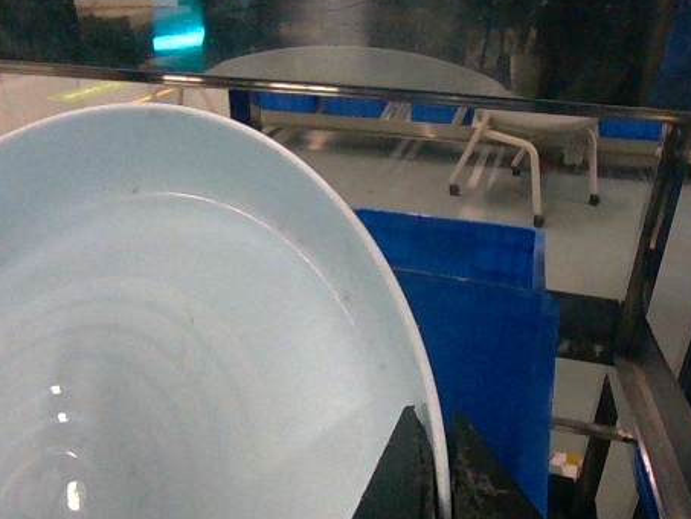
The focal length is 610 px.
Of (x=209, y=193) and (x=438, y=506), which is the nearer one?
(x=438, y=506)

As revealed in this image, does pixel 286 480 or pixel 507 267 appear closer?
pixel 286 480

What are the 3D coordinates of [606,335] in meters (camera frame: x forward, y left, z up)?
(0.946, -0.412, -0.120)

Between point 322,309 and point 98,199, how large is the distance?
6.5 cm

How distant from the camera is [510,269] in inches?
39.53

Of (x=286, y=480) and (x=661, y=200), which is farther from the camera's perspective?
(x=661, y=200)

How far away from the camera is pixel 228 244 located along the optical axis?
13.4 cm

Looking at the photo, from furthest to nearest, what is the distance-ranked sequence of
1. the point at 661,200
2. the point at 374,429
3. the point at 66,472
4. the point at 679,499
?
the point at 661,200 > the point at 679,499 > the point at 66,472 > the point at 374,429

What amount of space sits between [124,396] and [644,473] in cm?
66.8

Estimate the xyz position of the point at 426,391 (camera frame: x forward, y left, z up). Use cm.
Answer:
(9.2, -1.2, -2.0)

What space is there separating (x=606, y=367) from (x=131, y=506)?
3.183ft

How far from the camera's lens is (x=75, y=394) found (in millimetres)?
138

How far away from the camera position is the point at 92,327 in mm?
142

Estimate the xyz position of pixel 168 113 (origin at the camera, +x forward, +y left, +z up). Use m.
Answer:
(0.132, 0.037, 0.030)

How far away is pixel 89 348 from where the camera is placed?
141 mm

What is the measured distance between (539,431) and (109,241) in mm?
284

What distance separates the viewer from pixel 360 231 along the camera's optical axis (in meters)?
0.096

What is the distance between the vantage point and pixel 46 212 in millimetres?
148

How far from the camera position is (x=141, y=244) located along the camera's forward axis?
143mm

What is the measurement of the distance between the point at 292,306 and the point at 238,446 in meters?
0.029

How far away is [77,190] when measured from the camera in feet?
0.482

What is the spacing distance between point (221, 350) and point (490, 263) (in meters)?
0.926

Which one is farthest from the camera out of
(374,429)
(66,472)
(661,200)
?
(661,200)
